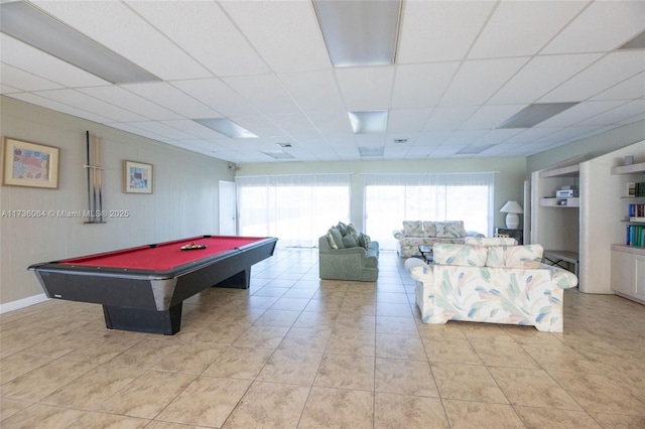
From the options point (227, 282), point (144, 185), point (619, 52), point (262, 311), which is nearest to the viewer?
point (619, 52)

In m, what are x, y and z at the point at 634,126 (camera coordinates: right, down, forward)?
(4.74, -1.34, 4.22)

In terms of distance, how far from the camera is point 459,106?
3555 mm

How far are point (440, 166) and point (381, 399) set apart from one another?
6.97 meters

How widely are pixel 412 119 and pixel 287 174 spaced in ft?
16.2

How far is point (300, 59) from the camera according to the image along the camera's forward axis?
2.44 m

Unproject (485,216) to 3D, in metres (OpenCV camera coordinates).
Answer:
(4.42, 0.04, 7.54)

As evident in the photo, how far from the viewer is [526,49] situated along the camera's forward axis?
89.6 inches

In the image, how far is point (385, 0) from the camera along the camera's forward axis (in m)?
1.74

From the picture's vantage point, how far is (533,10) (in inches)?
71.7

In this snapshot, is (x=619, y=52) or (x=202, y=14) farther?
(x=619, y=52)

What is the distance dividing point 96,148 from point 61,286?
280 centimetres

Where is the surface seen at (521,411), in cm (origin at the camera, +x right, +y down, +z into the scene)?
(126, 125, 176)

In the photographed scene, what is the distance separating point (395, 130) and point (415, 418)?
13.4 feet

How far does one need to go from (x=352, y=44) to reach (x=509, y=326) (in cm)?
323

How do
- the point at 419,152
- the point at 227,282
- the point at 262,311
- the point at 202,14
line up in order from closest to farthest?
the point at 202,14 < the point at 262,311 < the point at 227,282 < the point at 419,152

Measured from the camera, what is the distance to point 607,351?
8.08 feet

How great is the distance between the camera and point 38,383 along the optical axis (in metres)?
2.06

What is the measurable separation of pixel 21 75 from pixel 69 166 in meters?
1.61

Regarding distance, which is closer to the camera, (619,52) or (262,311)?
(619,52)

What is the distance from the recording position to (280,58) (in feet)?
7.93

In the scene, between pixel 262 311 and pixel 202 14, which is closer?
pixel 202 14

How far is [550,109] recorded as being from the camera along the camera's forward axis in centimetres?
369
